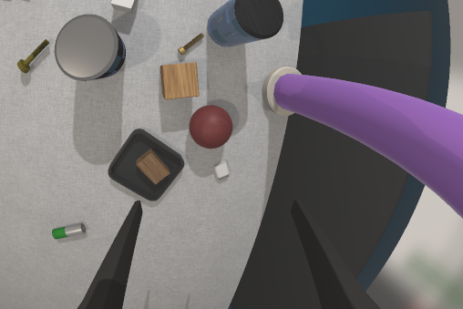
Q: Quick one: is the tray near (x=133, y=175) leftward of the tool tip?
A: Yes
B: No
A: A
Q: Relative to the claw's center line in the wrist camera, how far up or down is the cube near (x=180, y=80)?
A: 1.1 cm up
Q: how far is the tray near (x=133, y=175) in front of gripper along the direction its pointing
A: 37.7 cm
B: 22.1 cm
A: B
Q: Which direction and how far sideways to align the fingertips with the can near (x=89, y=48)?
A: 12.5 cm to the left
B: 12.5 cm to the right
A: A
Q: How far should the hand move laterally to line up with the can near (x=246, y=18)?
A: 4.3 cm to the right
B: 4.3 cm to the left
A: A
Q: Identify whether the block near (x=152, y=167) is left or right of the gripper in the image.
A: right
B: left
A: B
